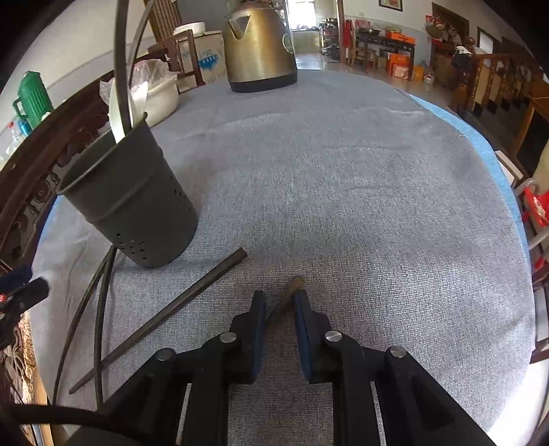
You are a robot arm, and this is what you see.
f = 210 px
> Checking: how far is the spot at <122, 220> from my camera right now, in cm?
10.6 centimetres.
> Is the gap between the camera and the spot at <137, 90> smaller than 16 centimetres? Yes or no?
Yes.
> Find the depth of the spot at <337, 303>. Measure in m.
0.124 metres.
